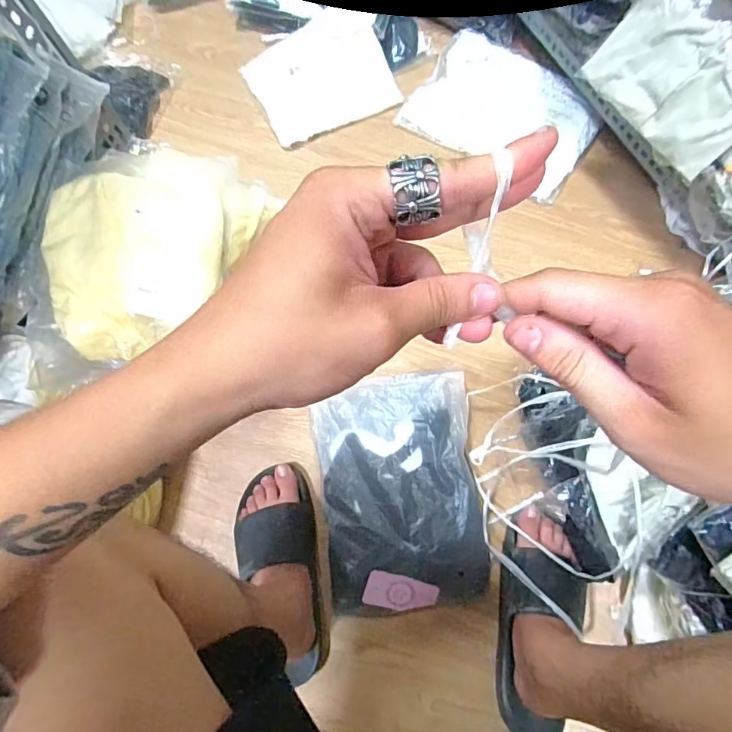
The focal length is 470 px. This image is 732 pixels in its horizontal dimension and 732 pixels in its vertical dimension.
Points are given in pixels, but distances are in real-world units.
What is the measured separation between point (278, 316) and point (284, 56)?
0.93 metres

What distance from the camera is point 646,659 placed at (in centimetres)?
41.0

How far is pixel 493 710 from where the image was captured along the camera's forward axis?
24.33 inches

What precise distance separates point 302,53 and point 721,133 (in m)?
0.70

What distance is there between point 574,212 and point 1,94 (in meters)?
0.80

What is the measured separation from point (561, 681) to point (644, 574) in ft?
0.69

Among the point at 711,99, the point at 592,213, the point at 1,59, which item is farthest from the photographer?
the point at 592,213

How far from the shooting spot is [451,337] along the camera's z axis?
201mm

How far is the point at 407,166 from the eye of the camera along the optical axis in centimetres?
16.3

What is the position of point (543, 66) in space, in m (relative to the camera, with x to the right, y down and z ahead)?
(0.325, -0.547, 0.854)

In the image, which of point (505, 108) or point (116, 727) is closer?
point (116, 727)

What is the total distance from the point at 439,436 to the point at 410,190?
52.8cm

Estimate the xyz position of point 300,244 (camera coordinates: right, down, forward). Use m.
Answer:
(-0.023, -0.042, 0.162)

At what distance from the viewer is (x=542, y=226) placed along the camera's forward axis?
0.80m

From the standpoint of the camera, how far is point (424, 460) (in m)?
0.65

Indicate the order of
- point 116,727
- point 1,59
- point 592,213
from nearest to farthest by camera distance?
point 116,727, point 1,59, point 592,213

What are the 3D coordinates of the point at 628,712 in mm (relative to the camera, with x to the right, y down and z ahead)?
(221, 292, 393)

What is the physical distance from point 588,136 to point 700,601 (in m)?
0.73

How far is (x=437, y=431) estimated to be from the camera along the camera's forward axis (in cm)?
65.9

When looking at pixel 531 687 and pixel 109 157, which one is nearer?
pixel 531 687

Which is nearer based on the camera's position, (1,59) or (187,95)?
(1,59)

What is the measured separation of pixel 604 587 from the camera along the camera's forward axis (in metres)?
0.64

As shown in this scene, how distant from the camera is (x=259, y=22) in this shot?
35.75 inches
